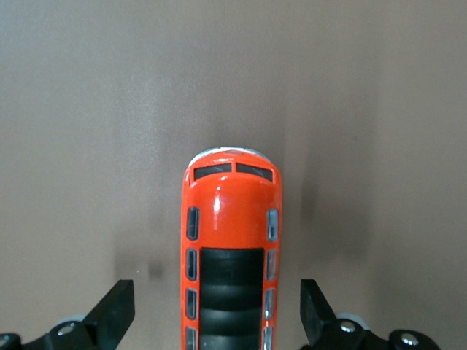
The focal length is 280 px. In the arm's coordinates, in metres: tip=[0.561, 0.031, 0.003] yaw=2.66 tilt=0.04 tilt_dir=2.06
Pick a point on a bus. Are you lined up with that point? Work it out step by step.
Bus: pixel (230, 233)
Where the gripper would land: (218, 285)
Offset right in the picture ≈ 0.008 m
Offset up in the picture ≈ 0.044 m
Picture right, in the arm's axes = (cos(yaw), sin(yaw)) = (cos(2.66), sin(2.66)) = (-0.886, 0.463)
Picture up, in the arm's axes = (-sin(yaw), cos(yaw)) = (-0.463, -0.886)
Move = offset right × picture right + offset up × picture up = 0.008 × (-0.886, 0.463) + 0.044 × (-0.463, -0.886) = (-0.027, -0.035) m
New position = tip + move = (0.561, 0.031) + (-0.027, -0.035) = (0.534, -0.004) m
Length of the move = √((-0.027)² + (-0.035)²) = 0.044 m
Lined up (within 0.02 m)? 0.044 ≥ 0.02, so no
